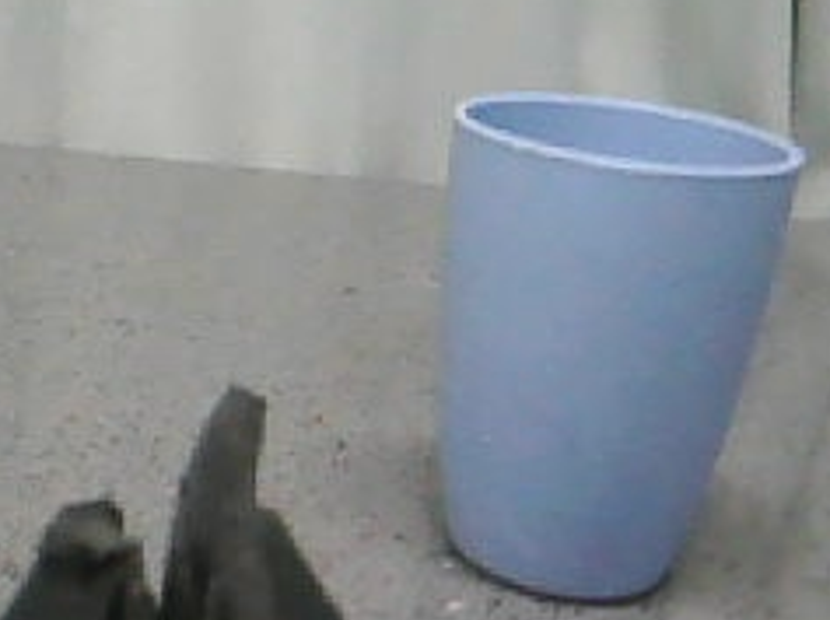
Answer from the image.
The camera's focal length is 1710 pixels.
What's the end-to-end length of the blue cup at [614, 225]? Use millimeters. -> 124 mm
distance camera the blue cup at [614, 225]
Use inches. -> 14.3 in
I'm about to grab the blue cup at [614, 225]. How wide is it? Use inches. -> 2.6 in
